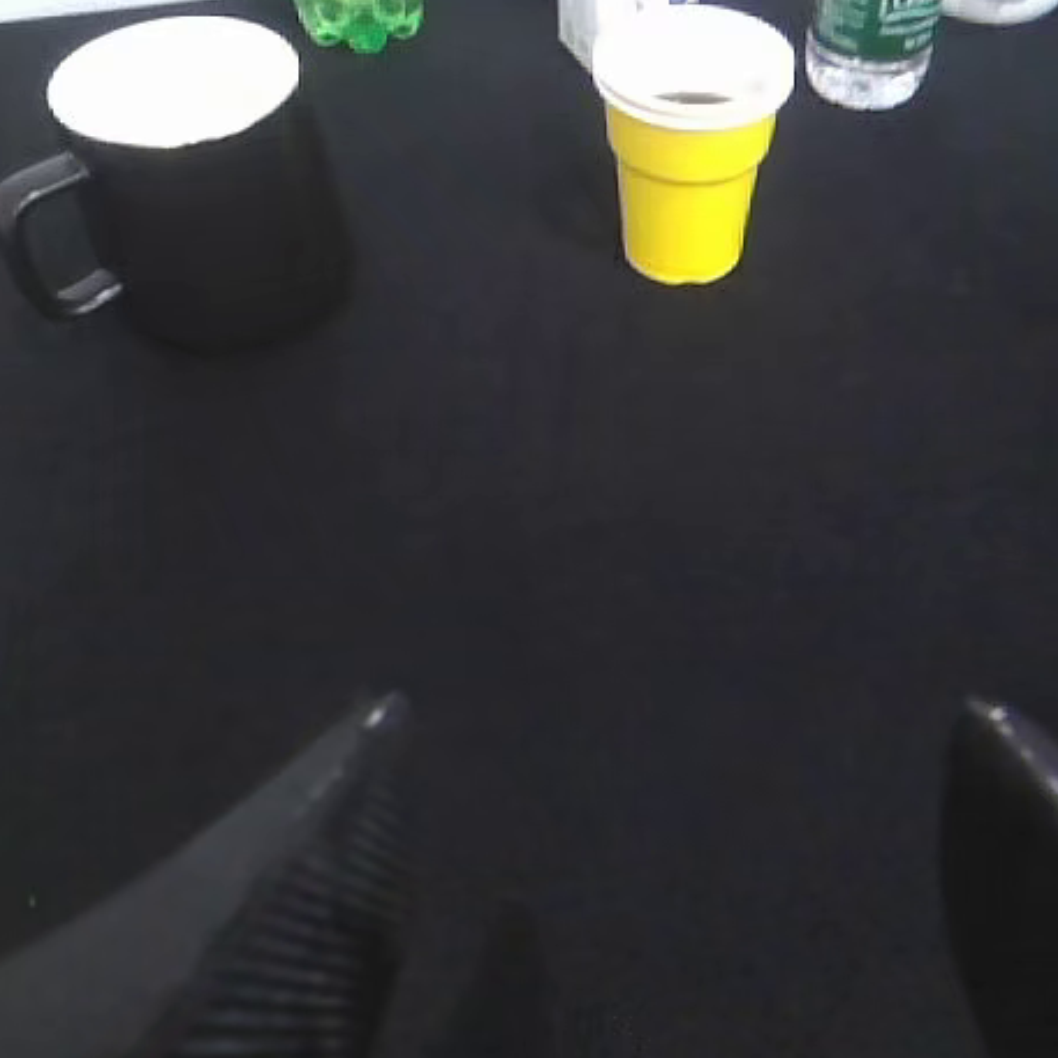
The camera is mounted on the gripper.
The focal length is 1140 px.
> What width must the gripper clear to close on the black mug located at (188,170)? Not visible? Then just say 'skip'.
Around 105 mm, I'd say.
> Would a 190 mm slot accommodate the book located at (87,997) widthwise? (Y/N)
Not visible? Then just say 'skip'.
skip
